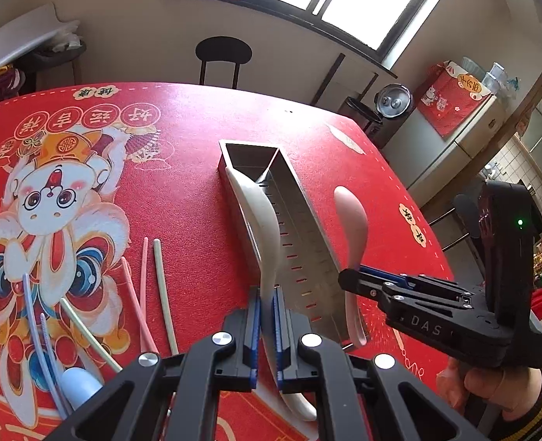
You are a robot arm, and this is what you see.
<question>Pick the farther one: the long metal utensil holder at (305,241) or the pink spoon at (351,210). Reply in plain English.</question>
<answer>Between the long metal utensil holder at (305,241) and the pink spoon at (351,210), the object deeper in the scene is the long metal utensil holder.</answer>
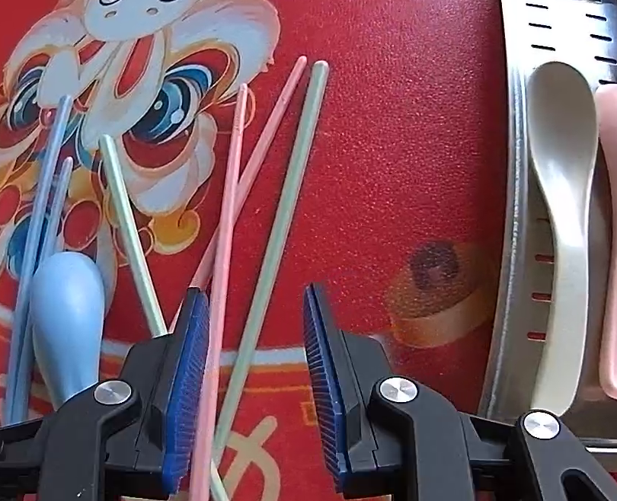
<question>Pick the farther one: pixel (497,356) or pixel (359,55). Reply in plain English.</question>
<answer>Between pixel (497,356) and pixel (359,55), the object deeper in the scene is pixel (359,55).</answer>
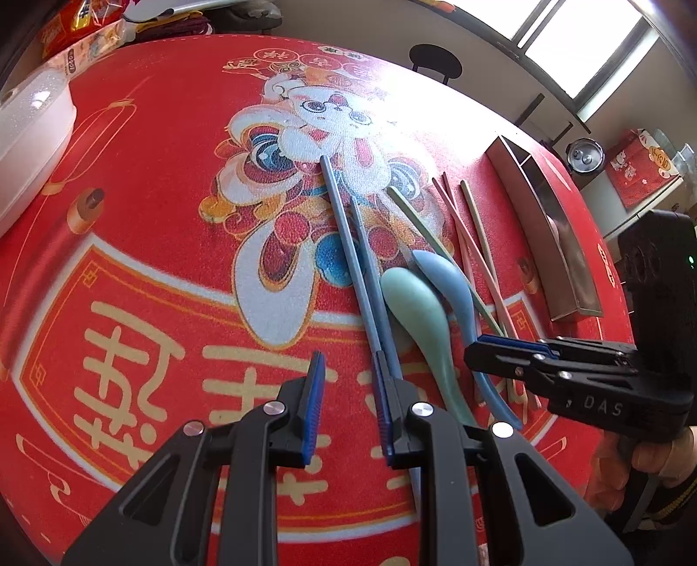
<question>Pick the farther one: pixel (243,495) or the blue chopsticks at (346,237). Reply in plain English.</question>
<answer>Between pixel (243,495) and the blue chopsticks at (346,237), the object deeper in the scene is the blue chopsticks at (346,237).</answer>
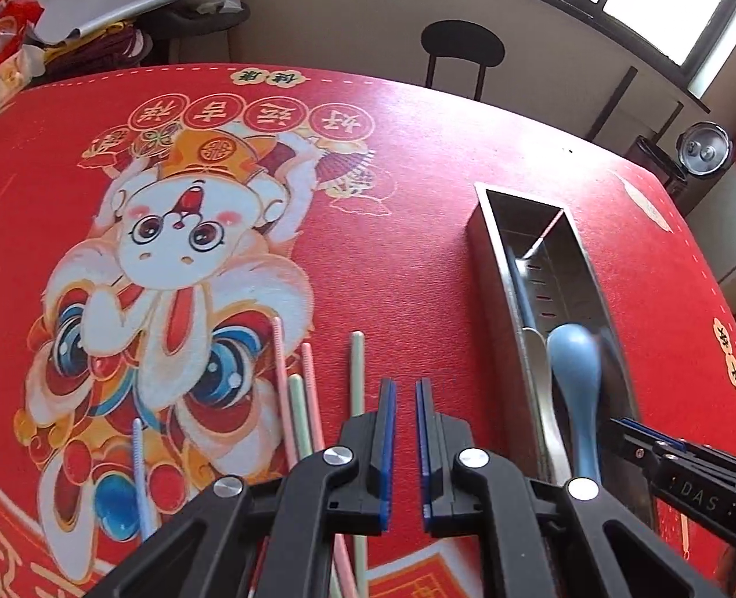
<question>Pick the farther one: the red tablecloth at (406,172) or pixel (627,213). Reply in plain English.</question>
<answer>Between the red tablecloth at (406,172) and pixel (627,213), the object deeper in the scene is pixel (627,213).</answer>
